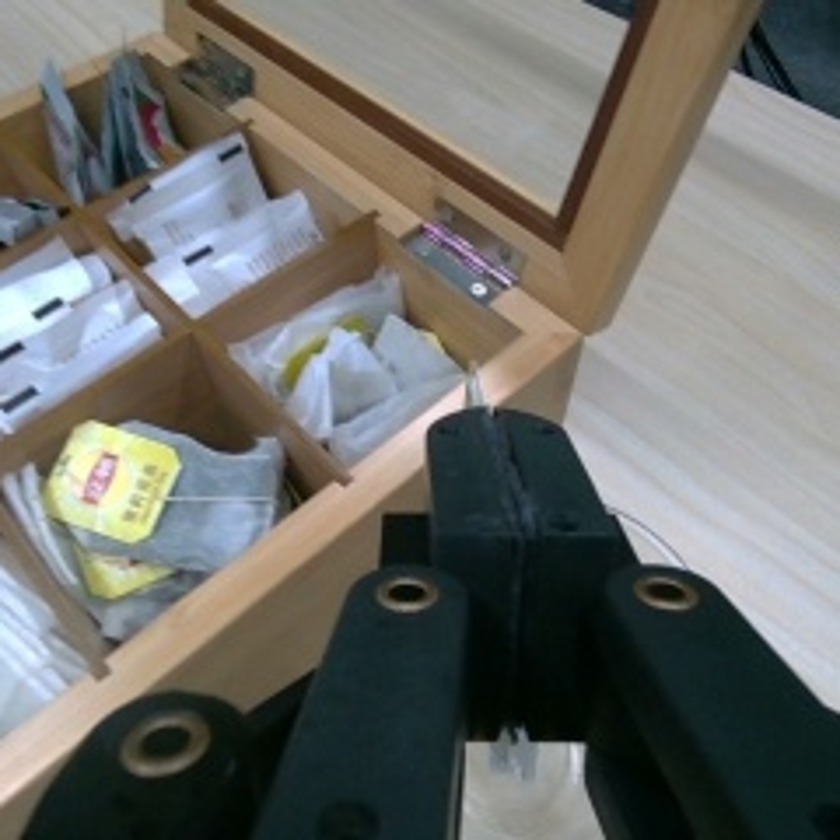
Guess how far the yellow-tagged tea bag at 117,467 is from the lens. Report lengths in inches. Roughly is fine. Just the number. 8
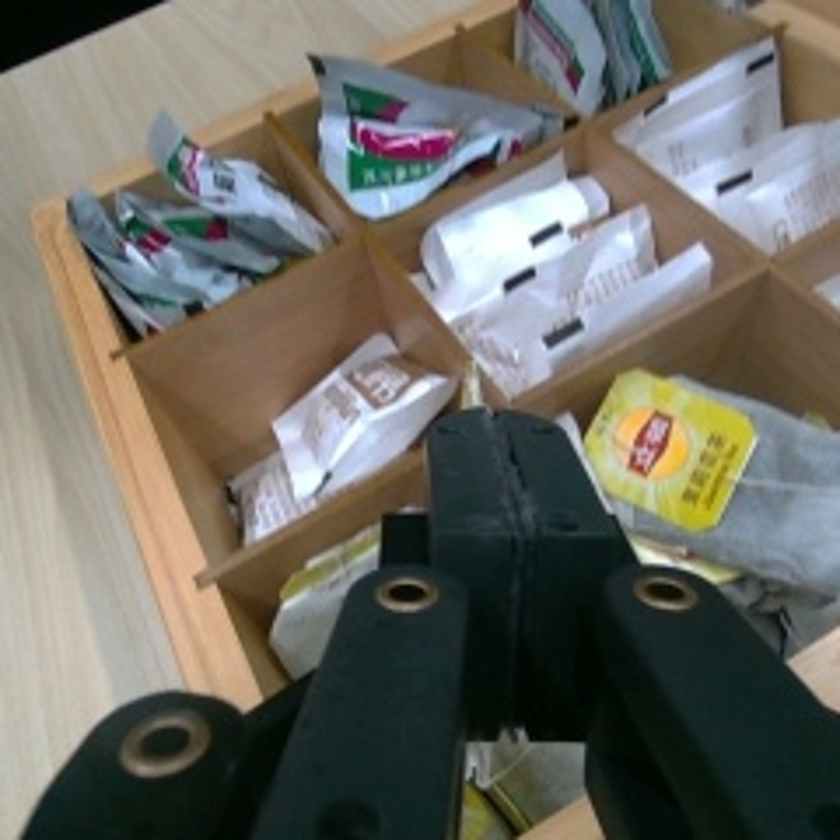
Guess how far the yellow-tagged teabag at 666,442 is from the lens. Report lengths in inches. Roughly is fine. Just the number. 6
